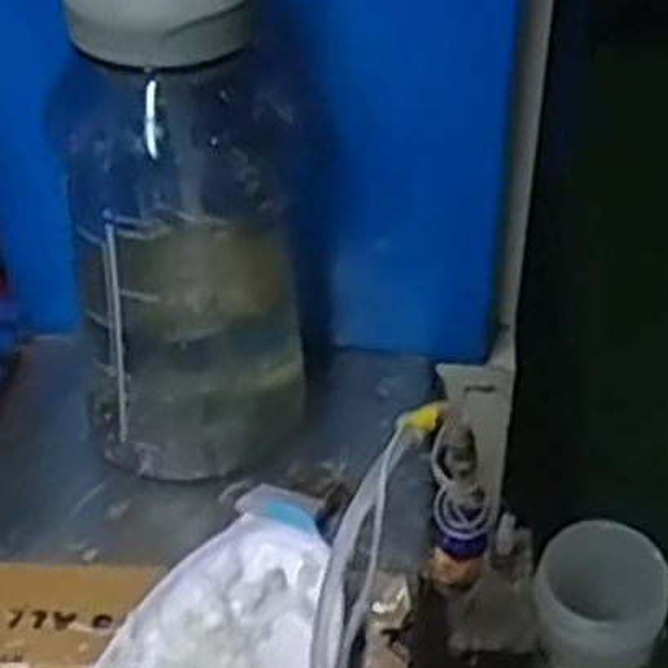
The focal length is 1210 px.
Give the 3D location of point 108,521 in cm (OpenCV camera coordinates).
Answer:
(-11.5, 9.7, 64.6)

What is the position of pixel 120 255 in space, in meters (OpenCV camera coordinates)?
(-0.098, -0.036, 0.576)

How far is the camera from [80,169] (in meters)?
0.547

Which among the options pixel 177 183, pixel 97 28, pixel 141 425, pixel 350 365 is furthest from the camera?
pixel 350 365

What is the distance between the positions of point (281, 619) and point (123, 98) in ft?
0.793

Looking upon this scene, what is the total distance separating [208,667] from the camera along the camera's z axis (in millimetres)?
540

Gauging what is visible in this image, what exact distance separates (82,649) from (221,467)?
0.407ft

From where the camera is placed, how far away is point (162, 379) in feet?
2.054

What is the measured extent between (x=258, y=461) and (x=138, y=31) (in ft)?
0.829

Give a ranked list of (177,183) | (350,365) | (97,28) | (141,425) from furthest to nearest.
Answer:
1. (350,365)
2. (141,425)
3. (177,183)
4. (97,28)

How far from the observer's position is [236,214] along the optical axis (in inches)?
26.50

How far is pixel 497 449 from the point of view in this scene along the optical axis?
0.779 metres

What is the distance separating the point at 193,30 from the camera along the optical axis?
0.518 meters

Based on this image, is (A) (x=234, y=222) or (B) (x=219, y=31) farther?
(A) (x=234, y=222)

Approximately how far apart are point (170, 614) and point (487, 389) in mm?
284

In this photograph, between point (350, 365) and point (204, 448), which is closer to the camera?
point (204, 448)

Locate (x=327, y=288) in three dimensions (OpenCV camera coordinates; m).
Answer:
(-0.003, -0.027, 0.723)

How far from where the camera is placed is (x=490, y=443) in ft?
2.547

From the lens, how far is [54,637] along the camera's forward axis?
0.577 m

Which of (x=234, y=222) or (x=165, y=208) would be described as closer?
(x=165, y=208)

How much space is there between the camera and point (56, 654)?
57.1cm

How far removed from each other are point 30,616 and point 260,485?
133mm

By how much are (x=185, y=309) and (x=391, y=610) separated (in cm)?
18.3
